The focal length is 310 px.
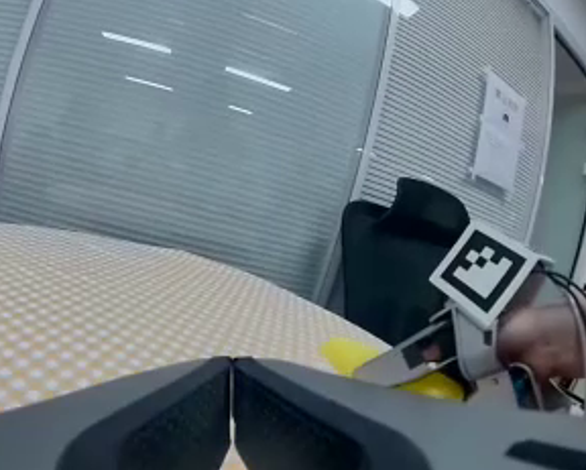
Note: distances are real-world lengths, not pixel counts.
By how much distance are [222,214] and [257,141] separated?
0.26 m

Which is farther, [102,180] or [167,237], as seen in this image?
[167,237]

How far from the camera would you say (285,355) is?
45.0 cm

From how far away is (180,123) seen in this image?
0.83 metres

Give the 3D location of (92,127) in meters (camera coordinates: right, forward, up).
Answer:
(-0.566, 0.725, 0.312)

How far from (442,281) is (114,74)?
931 millimetres

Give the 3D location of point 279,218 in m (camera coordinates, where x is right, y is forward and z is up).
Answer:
(-0.042, 1.015, 0.053)

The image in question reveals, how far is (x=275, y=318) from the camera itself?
577 mm

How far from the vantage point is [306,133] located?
39.22 inches

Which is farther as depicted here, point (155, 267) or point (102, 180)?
point (102, 180)

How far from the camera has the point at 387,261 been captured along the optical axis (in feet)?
3.33

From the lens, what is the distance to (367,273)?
99.0 centimetres

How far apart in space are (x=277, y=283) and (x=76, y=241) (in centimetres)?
65.9

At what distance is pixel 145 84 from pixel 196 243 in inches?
20.17

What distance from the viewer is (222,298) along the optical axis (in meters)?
0.58

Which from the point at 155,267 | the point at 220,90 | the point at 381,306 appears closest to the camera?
the point at 155,267

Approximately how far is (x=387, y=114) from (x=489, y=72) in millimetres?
722

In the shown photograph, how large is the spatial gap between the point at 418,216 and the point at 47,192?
1159 mm

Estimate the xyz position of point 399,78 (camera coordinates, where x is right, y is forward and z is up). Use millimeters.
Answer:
(433, 1114, 592)

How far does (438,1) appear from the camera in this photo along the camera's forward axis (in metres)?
1.14

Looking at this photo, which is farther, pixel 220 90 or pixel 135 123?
pixel 220 90

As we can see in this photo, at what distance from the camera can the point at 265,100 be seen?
920 mm

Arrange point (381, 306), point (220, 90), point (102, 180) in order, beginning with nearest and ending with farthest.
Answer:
point (102, 180)
point (220, 90)
point (381, 306)
